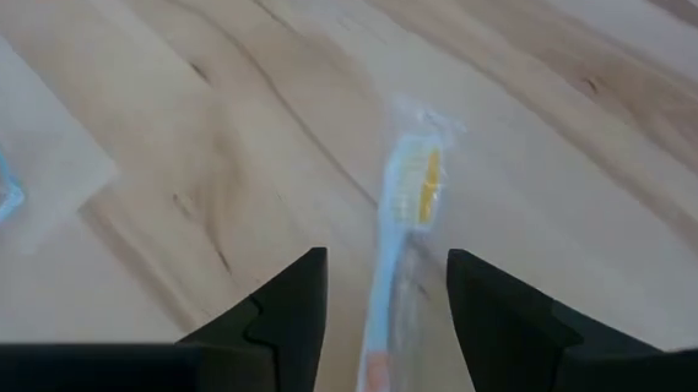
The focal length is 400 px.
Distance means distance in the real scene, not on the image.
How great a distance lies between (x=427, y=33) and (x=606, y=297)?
11.0 cm

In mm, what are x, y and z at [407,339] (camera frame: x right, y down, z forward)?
(18, 45, 123)

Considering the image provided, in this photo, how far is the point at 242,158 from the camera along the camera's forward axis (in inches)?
5.64

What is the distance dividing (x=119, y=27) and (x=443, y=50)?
0.431 ft

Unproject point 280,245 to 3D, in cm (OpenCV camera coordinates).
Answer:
(-2.3, 1.7, 13.4)

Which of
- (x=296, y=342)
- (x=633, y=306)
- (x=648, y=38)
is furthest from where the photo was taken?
(x=648, y=38)

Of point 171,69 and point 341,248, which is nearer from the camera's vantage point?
point 341,248

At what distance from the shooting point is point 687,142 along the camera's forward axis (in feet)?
0.44

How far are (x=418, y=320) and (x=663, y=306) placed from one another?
0.07 metres

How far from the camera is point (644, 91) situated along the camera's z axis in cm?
14.0

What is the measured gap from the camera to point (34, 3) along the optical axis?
16.9 centimetres

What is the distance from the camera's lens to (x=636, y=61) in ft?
0.47

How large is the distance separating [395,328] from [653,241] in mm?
87

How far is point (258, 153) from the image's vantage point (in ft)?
0.47

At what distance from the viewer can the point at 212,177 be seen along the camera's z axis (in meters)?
0.14

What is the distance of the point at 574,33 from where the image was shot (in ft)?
0.49

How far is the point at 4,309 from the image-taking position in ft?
0.44

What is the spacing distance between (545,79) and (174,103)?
13.8 cm

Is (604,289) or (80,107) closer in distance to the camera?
(604,289)

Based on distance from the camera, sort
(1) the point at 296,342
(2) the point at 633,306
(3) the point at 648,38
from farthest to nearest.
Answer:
(3) the point at 648,38 > (2) the point at 633,306 > (1) the point at 296,342

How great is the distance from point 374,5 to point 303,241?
97 mm

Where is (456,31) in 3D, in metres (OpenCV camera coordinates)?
(0.041, -0.063, 0.152)
